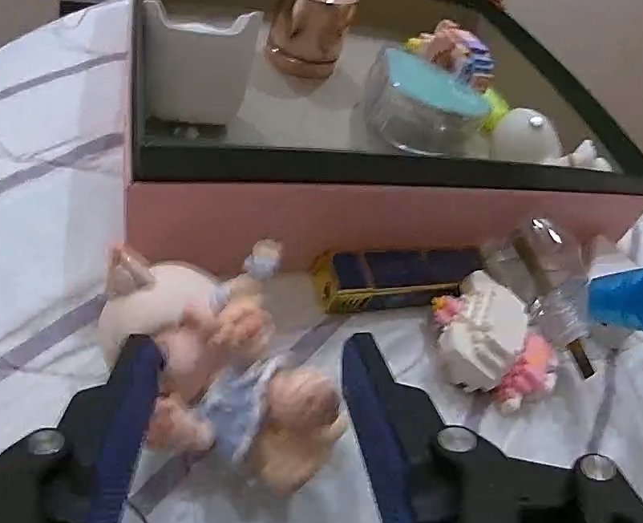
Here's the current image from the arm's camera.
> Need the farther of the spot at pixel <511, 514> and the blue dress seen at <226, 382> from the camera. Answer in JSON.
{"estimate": "blue dress seen at <226, 382>"}
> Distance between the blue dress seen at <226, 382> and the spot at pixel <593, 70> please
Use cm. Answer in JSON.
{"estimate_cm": 195.1}
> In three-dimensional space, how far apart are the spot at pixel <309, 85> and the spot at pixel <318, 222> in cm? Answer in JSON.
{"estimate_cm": 13.8}
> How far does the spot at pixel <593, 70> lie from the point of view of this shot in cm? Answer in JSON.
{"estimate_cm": 157.4}
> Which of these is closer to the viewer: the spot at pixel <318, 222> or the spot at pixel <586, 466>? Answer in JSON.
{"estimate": "spot at pixel <586, 466>"}
